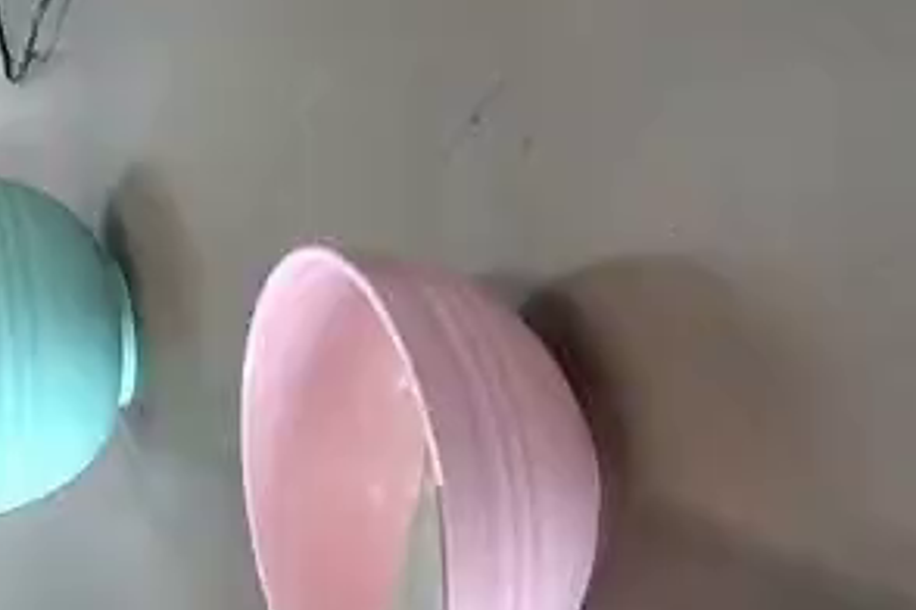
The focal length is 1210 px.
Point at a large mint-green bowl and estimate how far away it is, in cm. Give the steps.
Pixel: (29, 328)
Endpoints: (17, 184), (43, 497)
Size in the image = √((43 - 17)² + (497 - 184)²) = 314 px
Real size ≈ 16.7 cm
Depth = focal length × real size / size in the image = 1210 × 16.7 / 314 = 64.4 cm
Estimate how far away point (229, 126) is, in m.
0.497
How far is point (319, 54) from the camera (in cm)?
40.6
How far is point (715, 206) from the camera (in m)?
0.237
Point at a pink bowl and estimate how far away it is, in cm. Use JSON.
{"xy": [362, 375], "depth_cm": 32.3}
